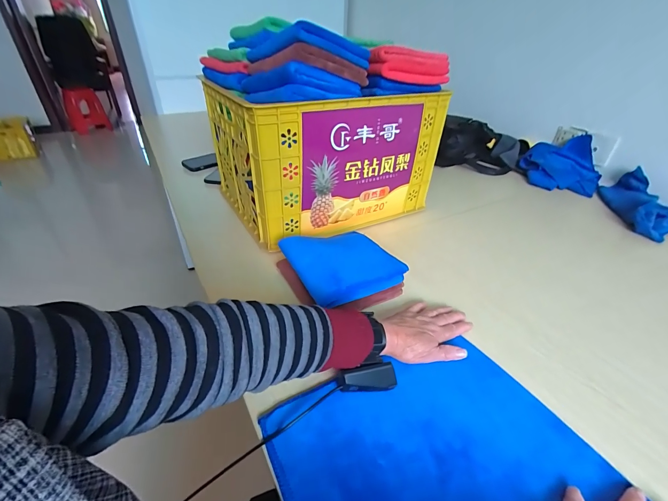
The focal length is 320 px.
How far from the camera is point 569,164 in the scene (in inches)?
45.24

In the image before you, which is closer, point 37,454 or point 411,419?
point 37,454

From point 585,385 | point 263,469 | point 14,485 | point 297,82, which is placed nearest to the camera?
point 14,485

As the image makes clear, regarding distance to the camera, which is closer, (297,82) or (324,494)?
(324,494)

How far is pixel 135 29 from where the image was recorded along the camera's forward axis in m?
1.748

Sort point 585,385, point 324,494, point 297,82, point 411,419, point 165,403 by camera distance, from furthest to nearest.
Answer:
point 297,82, point 585,385, point 411,419, point 324,494, point 165,403

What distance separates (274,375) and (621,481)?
0.386 metres

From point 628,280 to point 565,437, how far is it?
47.0 centimetres

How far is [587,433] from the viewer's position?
0.383 meters

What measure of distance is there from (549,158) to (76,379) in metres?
1.413

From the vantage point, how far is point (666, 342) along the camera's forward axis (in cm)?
52.9

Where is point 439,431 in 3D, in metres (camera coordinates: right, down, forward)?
(0.123, 0.211, 0.374)

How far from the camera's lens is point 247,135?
0.598 metres

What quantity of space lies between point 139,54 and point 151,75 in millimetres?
118

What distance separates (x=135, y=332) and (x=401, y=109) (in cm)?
65.8

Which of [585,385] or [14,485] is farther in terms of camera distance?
[585,385]

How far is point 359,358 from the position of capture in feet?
1.307

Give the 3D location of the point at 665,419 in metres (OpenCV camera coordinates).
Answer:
(0.430, 0.218, 0.415)

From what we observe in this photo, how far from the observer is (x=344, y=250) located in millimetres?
584

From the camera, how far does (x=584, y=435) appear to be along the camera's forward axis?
0.381 metres

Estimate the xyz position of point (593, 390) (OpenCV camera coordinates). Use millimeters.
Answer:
(347, 187, 430)

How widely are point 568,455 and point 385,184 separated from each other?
1.902ft

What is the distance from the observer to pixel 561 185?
110.1 centimetres
